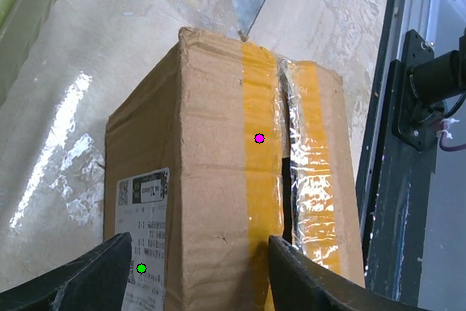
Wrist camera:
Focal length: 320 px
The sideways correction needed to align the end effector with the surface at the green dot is 3.1cm left.
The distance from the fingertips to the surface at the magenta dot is 5.6cm.
